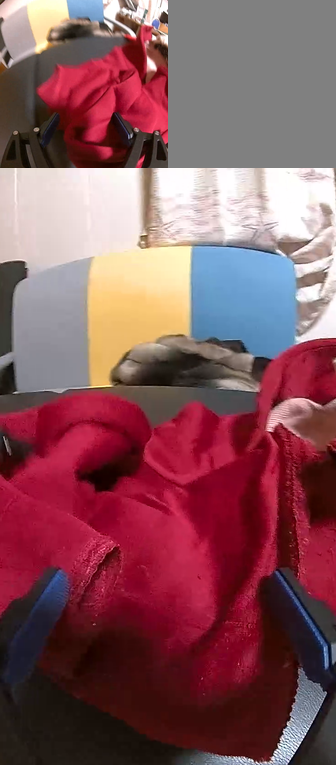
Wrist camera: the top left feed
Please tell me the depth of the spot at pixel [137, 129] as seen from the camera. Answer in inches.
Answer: ~2.4 inches.
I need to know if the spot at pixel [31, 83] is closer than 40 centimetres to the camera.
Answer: Yes.
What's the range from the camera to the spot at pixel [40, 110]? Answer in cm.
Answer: ~14.2 centimetres.
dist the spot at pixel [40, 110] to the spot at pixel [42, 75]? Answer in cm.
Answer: ~8.6 centimetres.
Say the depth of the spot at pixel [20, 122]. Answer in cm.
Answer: ~12.3 centimetres.
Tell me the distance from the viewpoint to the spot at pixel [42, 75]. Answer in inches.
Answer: ~7.2 inches.
